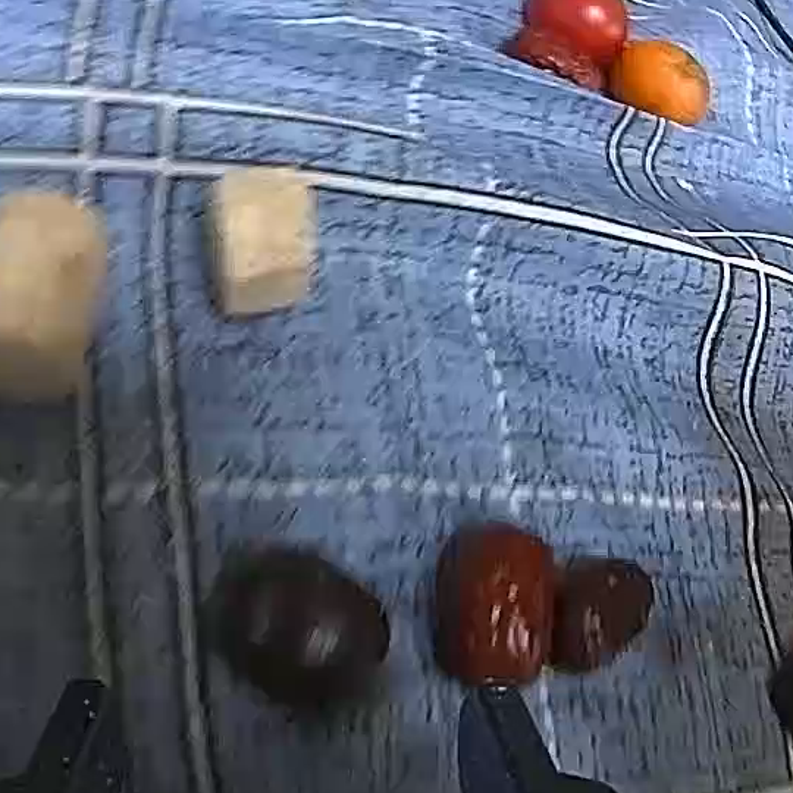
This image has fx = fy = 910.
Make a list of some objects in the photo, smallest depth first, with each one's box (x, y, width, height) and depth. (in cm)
1. dark brown date: [211, 546, 178, 163], 14.0 cm
2. dark brown date: [436, 524, 121, 160], 15.4 cm
3. beige cube: [209, 167, 107, 150], 15.9 cm
4. dark brown date: [554, 558, 101, 115], 16.3 cm
5. orange fruit: [608, 40, 103, 85], 24.4 cm

